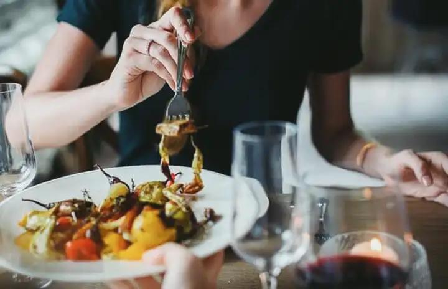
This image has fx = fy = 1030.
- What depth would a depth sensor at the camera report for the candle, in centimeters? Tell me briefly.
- Roughly 104.5 cm from the viewpoint.
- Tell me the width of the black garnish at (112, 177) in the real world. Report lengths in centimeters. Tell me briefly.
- I'd put it at 1.1 cm.
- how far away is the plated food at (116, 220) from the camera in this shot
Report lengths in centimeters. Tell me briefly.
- Looks like 118.4 cm.
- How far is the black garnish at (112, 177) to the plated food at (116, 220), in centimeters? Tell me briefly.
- My estimate is 14.0 cm.
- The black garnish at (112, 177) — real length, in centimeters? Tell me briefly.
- Looks like 5.5 cm.
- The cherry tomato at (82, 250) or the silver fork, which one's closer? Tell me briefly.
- It's the cherry tomato.
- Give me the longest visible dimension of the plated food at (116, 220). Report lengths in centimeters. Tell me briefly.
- 22.7 cm end to end.
